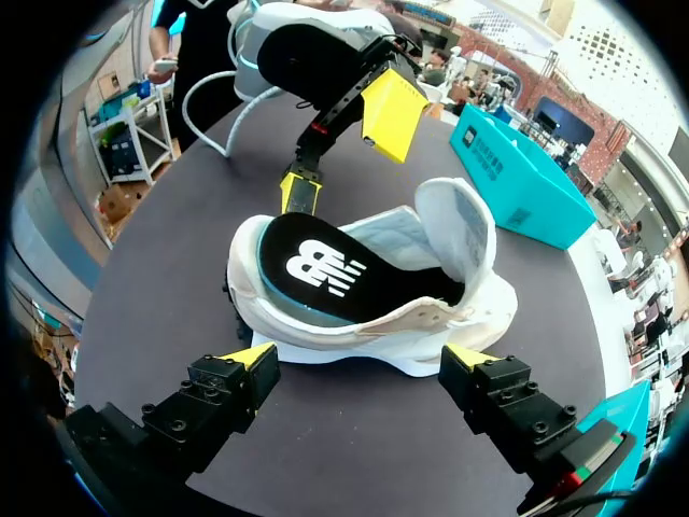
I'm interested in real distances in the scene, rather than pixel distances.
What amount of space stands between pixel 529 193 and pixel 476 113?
28.5 cm

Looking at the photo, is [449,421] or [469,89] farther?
[469,89]

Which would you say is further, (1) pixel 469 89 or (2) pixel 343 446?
(1) pixel 469 89

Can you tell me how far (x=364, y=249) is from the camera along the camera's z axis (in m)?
0.167

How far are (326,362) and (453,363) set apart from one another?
13.4cm

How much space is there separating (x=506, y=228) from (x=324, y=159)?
0.373 metres

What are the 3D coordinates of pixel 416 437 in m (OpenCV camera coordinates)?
(0.053, 0.166, 0.166)

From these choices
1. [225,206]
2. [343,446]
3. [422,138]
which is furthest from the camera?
[422,138]

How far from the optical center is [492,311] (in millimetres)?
180

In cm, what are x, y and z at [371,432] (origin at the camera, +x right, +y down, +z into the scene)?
(1.0, 15.2, 16.4)

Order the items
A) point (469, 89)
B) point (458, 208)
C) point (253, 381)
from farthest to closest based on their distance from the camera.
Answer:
point (469, 89)
point (458, 208)
point (253, 381)

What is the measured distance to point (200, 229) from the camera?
240 mm

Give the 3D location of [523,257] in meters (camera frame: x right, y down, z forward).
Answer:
(0.309, -0.013, 0.348)

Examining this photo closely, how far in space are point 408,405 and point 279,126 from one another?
0.561m

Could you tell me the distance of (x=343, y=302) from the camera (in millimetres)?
146

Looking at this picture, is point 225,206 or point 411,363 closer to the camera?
point 411,363

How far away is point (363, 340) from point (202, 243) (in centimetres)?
23.2

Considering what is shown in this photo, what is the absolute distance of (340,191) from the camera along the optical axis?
329mm

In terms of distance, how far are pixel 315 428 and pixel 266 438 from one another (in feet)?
0.154

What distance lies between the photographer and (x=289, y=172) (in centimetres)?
14.8

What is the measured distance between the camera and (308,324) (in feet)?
0.417

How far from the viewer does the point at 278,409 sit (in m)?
0.160

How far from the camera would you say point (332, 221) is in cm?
29.1
